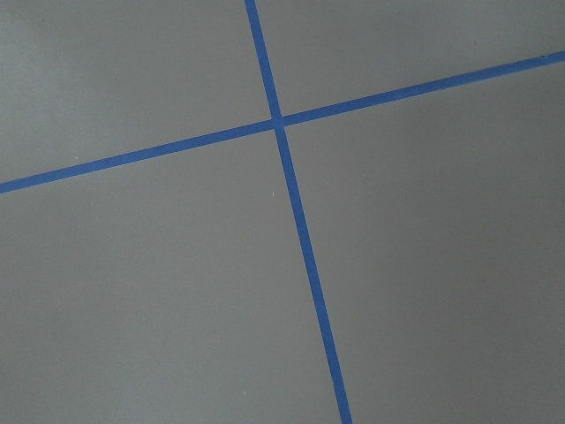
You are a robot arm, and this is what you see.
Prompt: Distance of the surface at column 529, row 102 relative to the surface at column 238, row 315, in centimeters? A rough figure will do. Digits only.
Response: 34

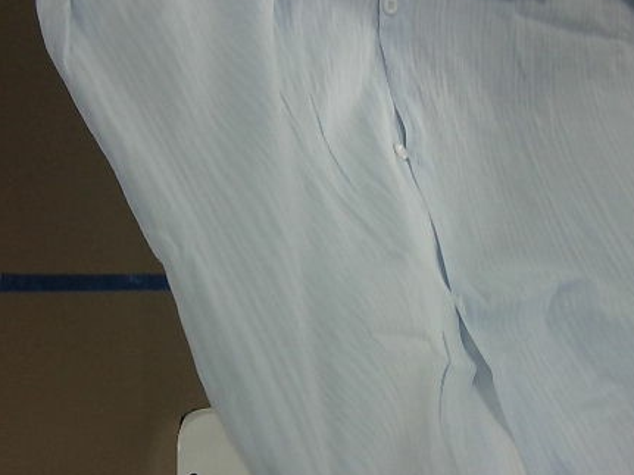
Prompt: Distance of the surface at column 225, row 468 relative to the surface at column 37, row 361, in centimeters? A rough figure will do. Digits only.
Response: 13

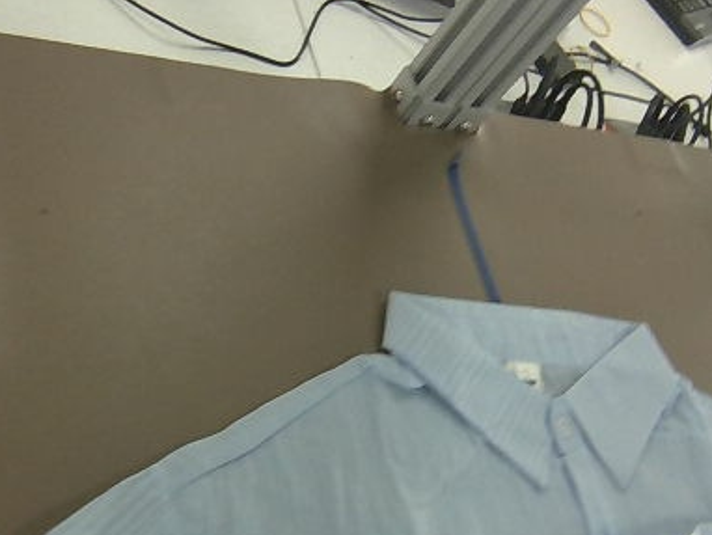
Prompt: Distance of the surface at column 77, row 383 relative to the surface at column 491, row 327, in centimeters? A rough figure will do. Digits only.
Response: 26

